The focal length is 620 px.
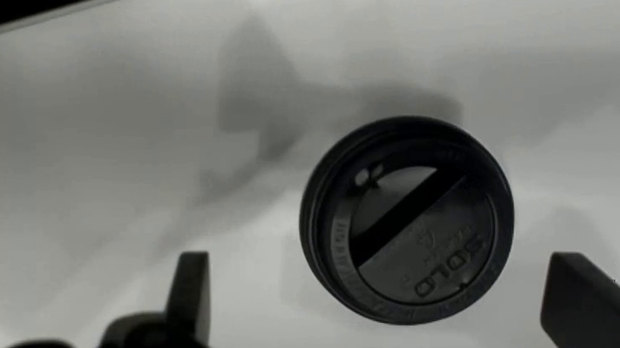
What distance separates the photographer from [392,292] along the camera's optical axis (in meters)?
0.22

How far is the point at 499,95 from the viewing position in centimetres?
23.5

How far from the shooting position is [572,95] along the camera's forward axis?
24.0 centimetres

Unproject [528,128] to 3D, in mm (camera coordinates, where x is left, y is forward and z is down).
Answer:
(-81, 240, -17)

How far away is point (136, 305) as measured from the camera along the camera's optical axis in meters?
0.22

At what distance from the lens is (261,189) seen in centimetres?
22.5

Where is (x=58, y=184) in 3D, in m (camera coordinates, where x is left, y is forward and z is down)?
(0.088, 0.212, 0.004)

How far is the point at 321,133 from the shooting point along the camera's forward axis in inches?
8.90

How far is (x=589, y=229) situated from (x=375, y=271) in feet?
0.30

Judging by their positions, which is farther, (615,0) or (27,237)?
(615,0)

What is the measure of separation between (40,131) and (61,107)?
0.01 metres

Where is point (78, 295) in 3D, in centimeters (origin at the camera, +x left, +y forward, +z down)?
(8.4, 21.9, 4.5)

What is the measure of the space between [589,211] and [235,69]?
5.76 inches

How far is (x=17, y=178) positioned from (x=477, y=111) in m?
0.17

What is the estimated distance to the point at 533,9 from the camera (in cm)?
23.2

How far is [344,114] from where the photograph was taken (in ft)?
0.74

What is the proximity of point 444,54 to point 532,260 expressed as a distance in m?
0.09

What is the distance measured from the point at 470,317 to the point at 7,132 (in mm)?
186

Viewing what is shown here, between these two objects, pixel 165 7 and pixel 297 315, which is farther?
pixel 297 315

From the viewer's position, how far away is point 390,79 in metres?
0.23
